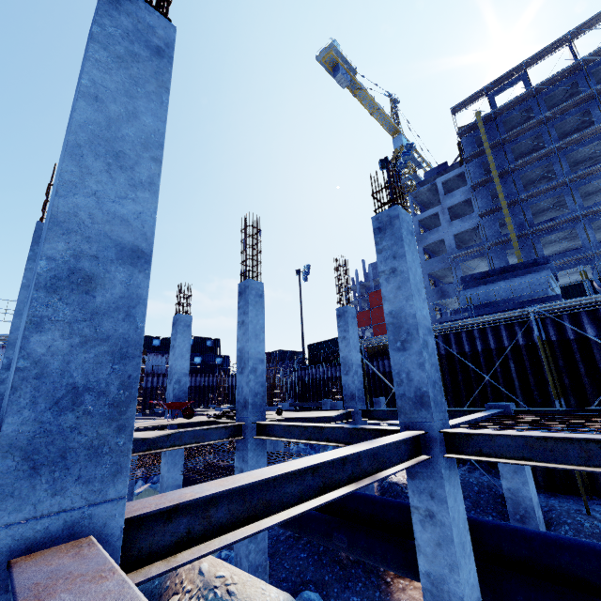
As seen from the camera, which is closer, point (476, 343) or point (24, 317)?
point (24, 317)

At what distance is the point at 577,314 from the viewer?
1084cm

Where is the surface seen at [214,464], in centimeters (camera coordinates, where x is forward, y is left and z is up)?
(1209, 346, -659)

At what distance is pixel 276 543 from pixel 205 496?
10.5 meters

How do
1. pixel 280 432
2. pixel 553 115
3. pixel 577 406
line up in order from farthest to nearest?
pixel 553 115, pixel 577 406, pixel 280 432

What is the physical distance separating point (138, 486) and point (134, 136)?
23.0 meters

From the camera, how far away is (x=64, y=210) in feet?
6.19

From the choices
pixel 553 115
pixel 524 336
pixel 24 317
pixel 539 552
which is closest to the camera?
pixel 24 317

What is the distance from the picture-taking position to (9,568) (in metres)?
1.32

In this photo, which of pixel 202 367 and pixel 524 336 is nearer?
pixel 524 336

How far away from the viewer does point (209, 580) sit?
366 cm

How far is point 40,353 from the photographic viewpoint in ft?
5.39

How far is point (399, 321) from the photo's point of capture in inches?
215

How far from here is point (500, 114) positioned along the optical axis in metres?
36.2

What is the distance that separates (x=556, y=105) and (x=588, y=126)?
4.43 meters

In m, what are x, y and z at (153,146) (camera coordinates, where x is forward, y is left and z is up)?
(2.44, 1.19, 1.26)

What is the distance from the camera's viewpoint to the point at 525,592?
5.18 m

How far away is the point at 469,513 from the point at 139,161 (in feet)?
42.6

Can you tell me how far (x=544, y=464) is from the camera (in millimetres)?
3906

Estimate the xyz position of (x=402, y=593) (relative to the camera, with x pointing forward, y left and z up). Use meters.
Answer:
(7.77, -2.63, -7.56)

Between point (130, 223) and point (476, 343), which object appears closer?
point (130, 223)

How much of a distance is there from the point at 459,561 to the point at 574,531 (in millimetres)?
6952

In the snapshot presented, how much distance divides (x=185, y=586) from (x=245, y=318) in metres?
6.10
